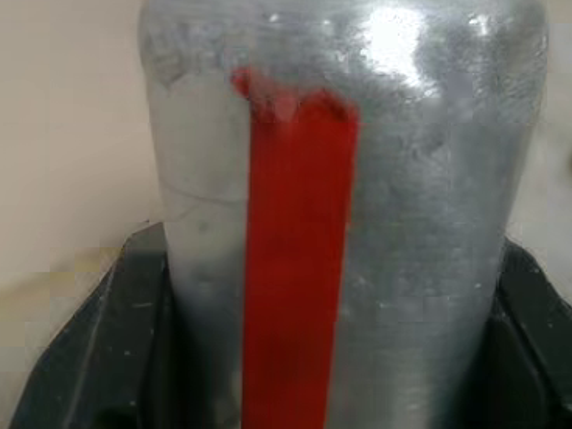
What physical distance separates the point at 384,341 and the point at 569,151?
0.205 meters

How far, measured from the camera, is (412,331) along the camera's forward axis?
0.064 m

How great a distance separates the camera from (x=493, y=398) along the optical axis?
7.1 centimetres

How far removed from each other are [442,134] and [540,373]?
27mm

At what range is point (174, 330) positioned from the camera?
0.074 m

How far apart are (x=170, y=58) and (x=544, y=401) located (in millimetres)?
51

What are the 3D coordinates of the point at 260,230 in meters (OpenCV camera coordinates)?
(-0.003, 0.002, 0.058)

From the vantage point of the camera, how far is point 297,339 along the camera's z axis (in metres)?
0.061

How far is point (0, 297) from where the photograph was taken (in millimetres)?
141

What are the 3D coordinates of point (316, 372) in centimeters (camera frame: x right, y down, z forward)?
(0.3, 1.6, 6.2)

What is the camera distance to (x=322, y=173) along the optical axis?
0.057m

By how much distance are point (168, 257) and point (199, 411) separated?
0.066 feet

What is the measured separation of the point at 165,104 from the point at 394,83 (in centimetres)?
2.3

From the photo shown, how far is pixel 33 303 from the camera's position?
0.465ft

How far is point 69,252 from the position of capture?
15.5 centimetres

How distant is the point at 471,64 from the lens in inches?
2.29

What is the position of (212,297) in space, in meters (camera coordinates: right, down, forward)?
(-0.008, 0.009, 0.067)
